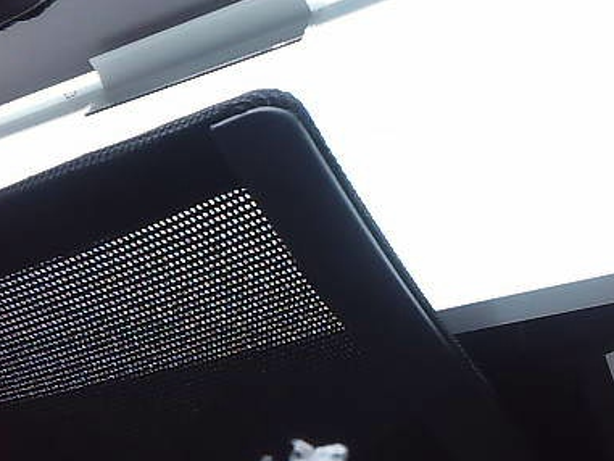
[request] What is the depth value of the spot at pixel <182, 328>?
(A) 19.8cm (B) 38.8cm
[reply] (B) 38.8cm
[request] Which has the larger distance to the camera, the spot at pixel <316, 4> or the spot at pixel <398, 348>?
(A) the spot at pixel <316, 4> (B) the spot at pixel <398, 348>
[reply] (A) the spot at pixel <316, 4>
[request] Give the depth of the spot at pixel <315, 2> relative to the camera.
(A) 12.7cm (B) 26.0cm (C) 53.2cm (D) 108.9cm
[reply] (D) 108.9cm
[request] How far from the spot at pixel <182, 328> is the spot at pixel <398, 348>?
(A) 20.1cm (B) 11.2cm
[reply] (B) 11.2cm
